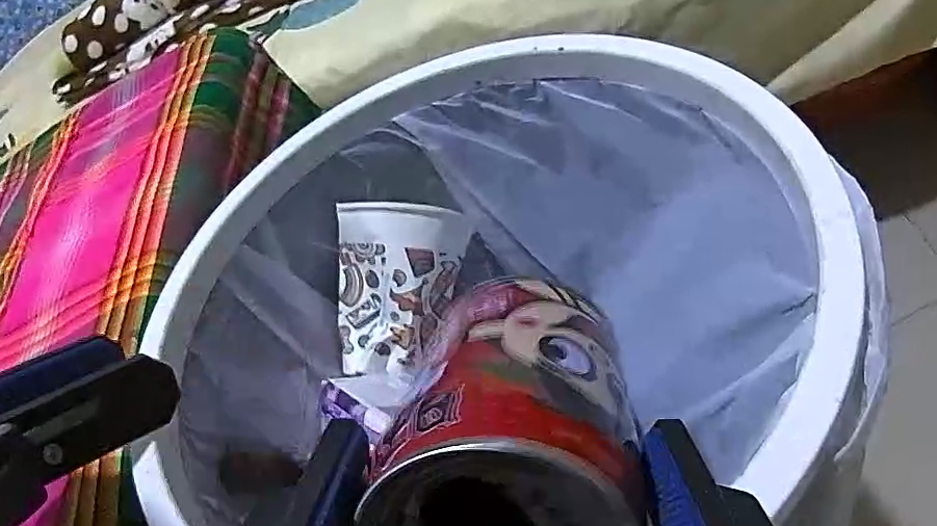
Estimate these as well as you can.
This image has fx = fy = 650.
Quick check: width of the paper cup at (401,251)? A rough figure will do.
about 2 inches
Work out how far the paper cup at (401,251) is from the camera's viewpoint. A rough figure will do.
about 11 inches
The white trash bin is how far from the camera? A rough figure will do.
about 10 inches
